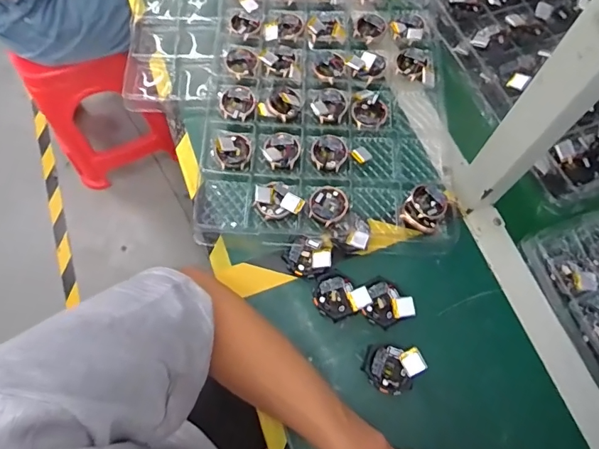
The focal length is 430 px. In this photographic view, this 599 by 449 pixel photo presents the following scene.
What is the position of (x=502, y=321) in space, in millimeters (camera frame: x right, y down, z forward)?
(223, 106, 476)

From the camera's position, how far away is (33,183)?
1821mm

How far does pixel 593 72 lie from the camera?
299 millimetres

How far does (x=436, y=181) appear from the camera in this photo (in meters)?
0.527

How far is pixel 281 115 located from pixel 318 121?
0.049m

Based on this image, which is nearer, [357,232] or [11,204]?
[357,232]

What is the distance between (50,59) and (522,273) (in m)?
1.047

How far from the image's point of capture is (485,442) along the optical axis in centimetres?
43.8

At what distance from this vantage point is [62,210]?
1.359m

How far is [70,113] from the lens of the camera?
114.2 cm

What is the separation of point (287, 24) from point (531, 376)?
53.5 cm

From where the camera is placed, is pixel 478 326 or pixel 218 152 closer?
pixel 478 326

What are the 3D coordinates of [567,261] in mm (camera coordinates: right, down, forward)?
(307, 42, 497)

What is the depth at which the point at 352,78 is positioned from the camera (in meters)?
0.572

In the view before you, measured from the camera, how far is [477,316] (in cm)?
47.9

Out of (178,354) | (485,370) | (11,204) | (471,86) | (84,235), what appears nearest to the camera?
(178,354)

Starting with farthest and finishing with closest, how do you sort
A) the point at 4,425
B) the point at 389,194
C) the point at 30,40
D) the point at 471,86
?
the point at 30,40 > the point at 471,86 > the point at 389,194 > the point at 4,425

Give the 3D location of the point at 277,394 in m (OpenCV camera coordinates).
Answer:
(-0.021, 0.160, 0.409)

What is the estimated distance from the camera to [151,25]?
25.09 inches

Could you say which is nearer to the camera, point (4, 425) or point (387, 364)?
point (4, 425)

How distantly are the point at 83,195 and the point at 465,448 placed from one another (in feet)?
4.285

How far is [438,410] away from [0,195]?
1.924 meters

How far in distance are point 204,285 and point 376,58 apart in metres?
0.370
